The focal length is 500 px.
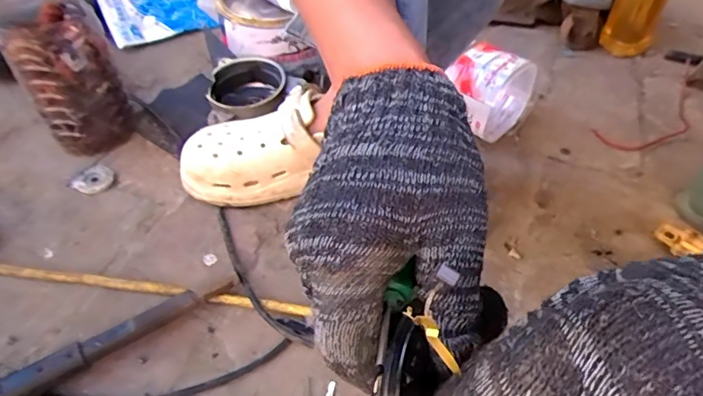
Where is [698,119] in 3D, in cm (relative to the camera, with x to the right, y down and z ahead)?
(44.7, -10.1, 63.8)

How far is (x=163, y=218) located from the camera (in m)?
0.52

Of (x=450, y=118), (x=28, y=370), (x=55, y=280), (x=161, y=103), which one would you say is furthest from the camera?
(x=161, y=103)

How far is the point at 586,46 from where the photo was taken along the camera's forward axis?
760 mm

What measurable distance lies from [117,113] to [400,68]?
0.47 m

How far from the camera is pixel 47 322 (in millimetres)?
439

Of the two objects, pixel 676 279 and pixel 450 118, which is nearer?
pixel 676 279

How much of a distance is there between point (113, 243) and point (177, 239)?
63mm

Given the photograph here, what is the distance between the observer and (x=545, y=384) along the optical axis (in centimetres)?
12.0

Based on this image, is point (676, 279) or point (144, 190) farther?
point (144, 190)

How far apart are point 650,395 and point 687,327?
0.068 feet

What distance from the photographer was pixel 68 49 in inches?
19.56

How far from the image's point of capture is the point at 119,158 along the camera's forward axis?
0.59 metres

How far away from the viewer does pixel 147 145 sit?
1.972ft

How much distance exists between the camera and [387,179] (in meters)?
0.18

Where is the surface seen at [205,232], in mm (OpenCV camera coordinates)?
(-150, 36, 510)

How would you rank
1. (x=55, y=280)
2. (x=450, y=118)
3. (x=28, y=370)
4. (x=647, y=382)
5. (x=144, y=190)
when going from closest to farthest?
(x=647, y=382)
(x=450, y=118)
(x=28, y=370)
(x=55, y=280)
(x=144, y=190)

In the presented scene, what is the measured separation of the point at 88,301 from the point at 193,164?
0.16m

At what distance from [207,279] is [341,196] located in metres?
0.33

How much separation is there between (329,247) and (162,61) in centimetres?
65.9

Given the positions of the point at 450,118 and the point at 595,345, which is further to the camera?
the point at 450,118

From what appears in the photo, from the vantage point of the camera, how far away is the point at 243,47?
64.1 cm

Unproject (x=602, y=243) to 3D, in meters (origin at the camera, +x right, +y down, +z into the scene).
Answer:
(0.260, 0.047, 0.513)
